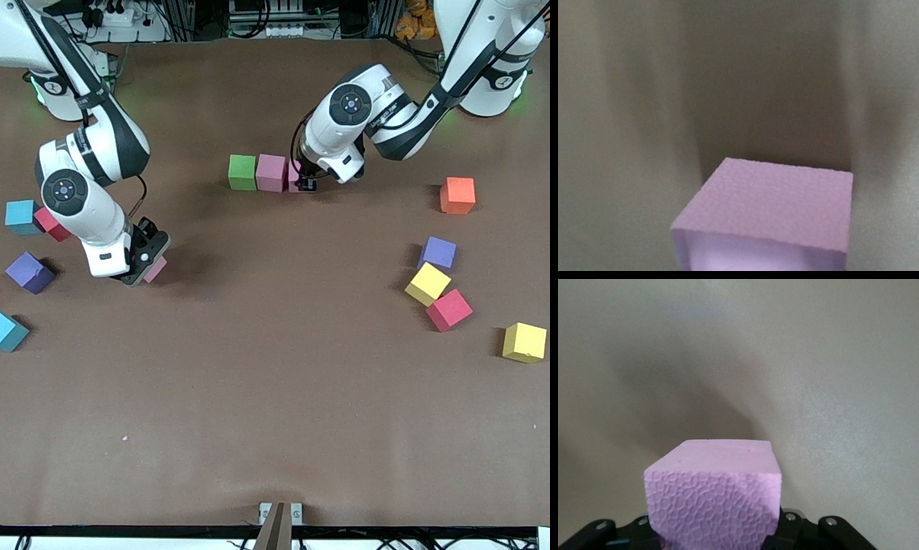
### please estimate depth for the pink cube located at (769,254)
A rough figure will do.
120 millimeters.

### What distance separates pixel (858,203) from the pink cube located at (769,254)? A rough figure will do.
68 millimeters.

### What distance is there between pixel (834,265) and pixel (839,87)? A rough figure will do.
77 millimeters.

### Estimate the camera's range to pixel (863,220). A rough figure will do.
171 millimeters.

